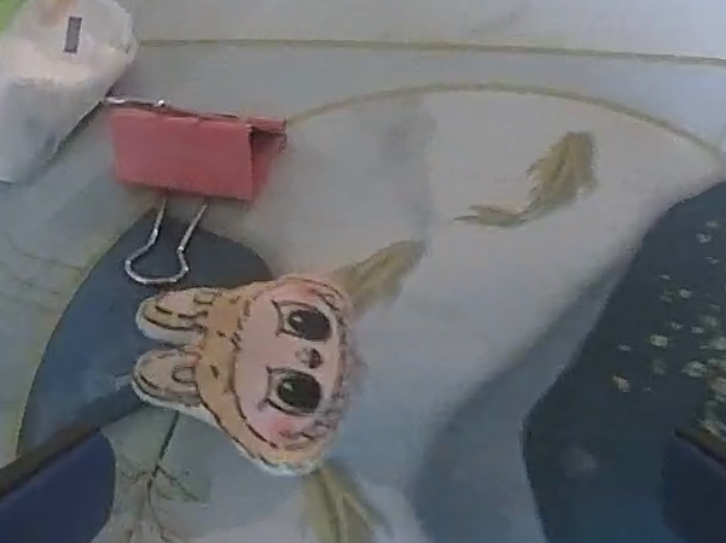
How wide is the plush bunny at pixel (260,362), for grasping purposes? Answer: Roughly 5.6 cm
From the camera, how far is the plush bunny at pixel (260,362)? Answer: Roughly 22.1 cm
